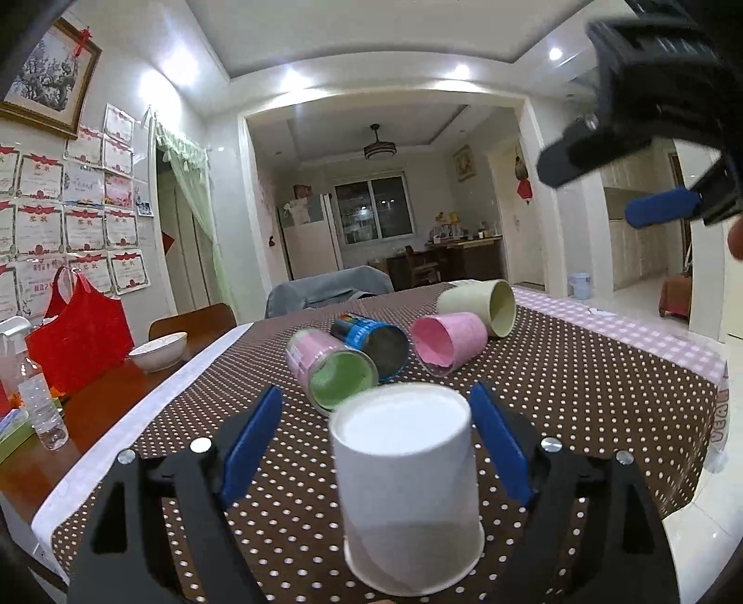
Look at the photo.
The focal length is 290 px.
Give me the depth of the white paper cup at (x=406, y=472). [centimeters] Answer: 7.6 cm
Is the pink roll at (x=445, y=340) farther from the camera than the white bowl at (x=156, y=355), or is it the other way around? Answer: The white bowl
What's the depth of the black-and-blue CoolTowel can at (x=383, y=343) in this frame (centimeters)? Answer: 32.2 cm
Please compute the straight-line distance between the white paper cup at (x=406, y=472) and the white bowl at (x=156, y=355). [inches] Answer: 25.4 in
